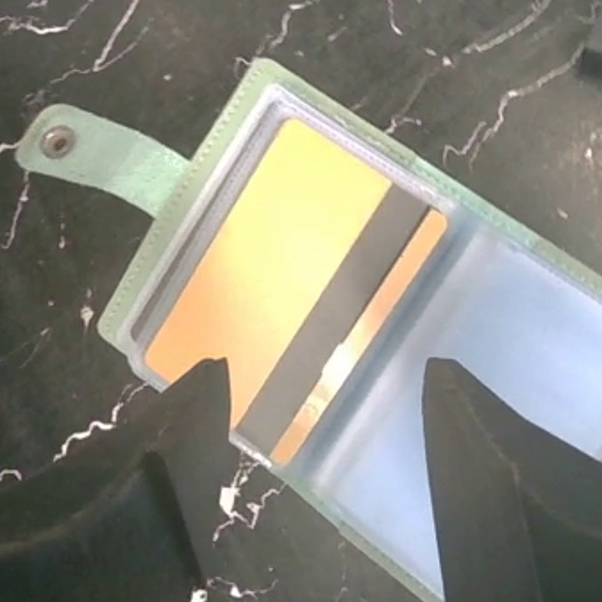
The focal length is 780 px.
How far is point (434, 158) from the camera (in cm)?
22.4
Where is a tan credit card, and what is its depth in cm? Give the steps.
Location: (320, 247)
Edge pixels: (212, 239), (369, 345)
Size in the image = sqrt((369 - 212)^2 + (345 - 239)^2) = 189 px
Physical size ≈ 5.4 cm
Depth = focal length * physical size / size in the image = 780 * 5.4 / 189 = 22.3 cm
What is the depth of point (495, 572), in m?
0.09
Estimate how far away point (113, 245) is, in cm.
25.4
